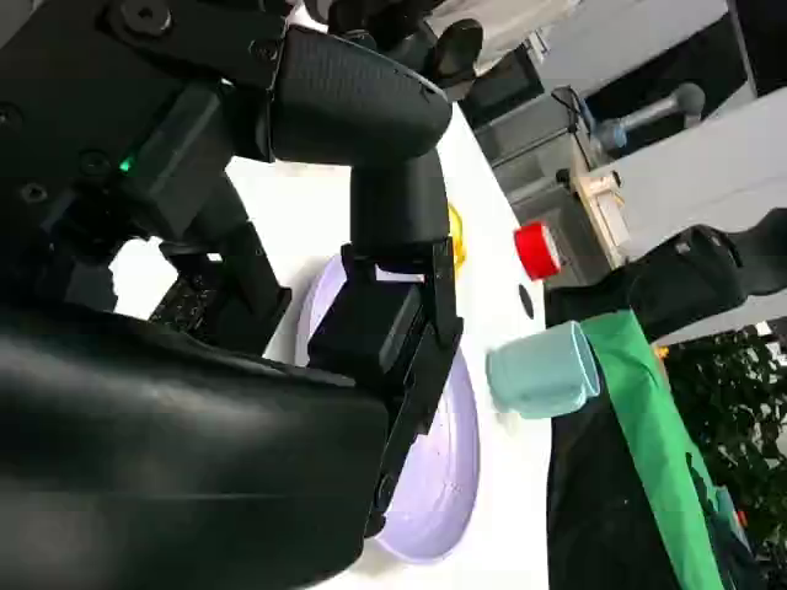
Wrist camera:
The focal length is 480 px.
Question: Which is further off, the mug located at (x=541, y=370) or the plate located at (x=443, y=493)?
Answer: It's the mug.

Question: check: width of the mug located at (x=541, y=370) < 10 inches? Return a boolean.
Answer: true

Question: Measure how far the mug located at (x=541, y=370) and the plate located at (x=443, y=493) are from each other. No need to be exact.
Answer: Just about 18 centimeters.

